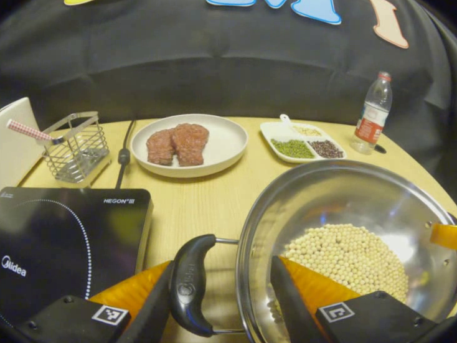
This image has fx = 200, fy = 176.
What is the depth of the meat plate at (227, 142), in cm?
37.1
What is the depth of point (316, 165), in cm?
19.6
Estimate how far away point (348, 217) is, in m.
0.214
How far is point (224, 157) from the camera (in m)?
0.343
